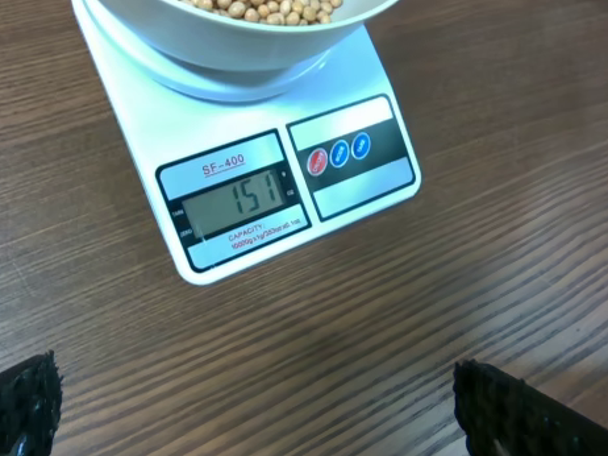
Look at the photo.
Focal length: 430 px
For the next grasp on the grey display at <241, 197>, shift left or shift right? left
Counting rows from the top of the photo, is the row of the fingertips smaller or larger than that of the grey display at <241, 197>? larger
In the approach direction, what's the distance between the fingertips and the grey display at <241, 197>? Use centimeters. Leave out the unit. 13.2
